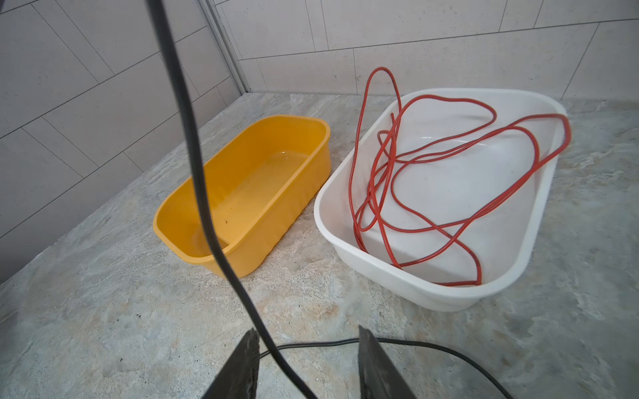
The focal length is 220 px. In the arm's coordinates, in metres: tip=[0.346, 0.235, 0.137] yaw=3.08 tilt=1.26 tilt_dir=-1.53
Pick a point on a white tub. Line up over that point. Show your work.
White tub: pixel (449, 187)
Going straight down, the gripper lands at: (347, 393)
Offset right in the picture: about 0.145 m
Offset up in the picture: about 0.174 m
Picture right, in the arm's axes = (cos(yaw), sin(yaw)) = (cos(3.08), sin(3.08)) = (-0.998, 0.062)
Picture up, in the arm's axes = (-sin(yaw), cos(yaw)) = (-0.062, -0.998)
Move = offset right * picture right + offset up * picture up = 0.145 * (-0.998, 0.062) + 0.174 * (-0.062, -0.998) = (-0.155, -0.165) m
Goal = tip + move = (0.346, 0.235) + (-0.155, -0.165) = (0.191, 0.070) m
Length of the move = sqrt((-0.155)^2 + (-0.165)^2) = 0.226 m
Already lined up (within 0.02 m)? 0.226 >= 0.02, so no
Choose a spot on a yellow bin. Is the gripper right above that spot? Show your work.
Yellow bin: pixel (269, 171)
Going straight down, the gripper lands at: (347, 393)
Offset right in the picture: about -0.094 m
Offset up in the picture: about 0.290 m
Picture right, in the arm's axes = (cos(yaw), sin(yaw)) = (cos(3.08), sin(3.08)) = (-0.998, 0.062)
Picture up, in the arm's axes = (-sin(yaw), cos(yaw)) = (-0.062, -0.998)
Move = offset right * picture right + offset up * picture up = -0.094 * (-0.998, 0.062) + 0.290 * (-0.062, -0.998) = (0.076, -0.295) m
Goal = tip + move = (0.346, 0.235) + (0.076, -0.295) = (0.422, -0.060) m
Length of the move = sqrt(0.076^2 + (-0.295)^2) = 0.305 m
Lined up (within 0.02 m)? 0.305 >= 0.02, so no
